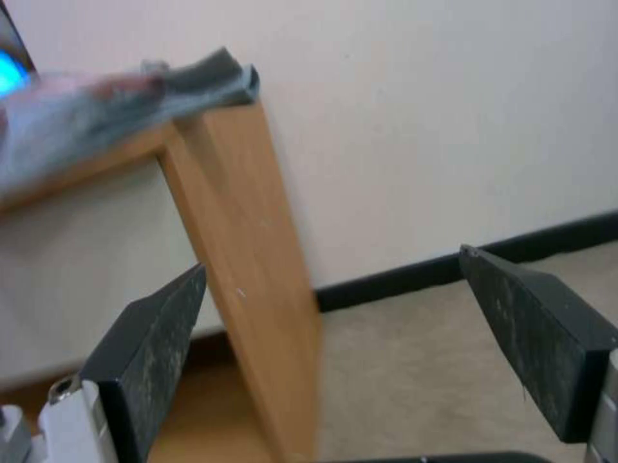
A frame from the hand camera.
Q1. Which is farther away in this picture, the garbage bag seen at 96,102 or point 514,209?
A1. Looks like point 514,209.

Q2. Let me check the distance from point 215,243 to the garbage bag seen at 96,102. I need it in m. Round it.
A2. Roughly 0.14 m.

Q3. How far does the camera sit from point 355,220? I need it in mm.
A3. I'd say 703 mm.

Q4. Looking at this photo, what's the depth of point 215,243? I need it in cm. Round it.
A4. Roughly 34 cm.

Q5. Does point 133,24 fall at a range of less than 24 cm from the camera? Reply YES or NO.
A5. NO

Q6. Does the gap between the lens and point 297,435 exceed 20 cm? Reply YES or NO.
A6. YES

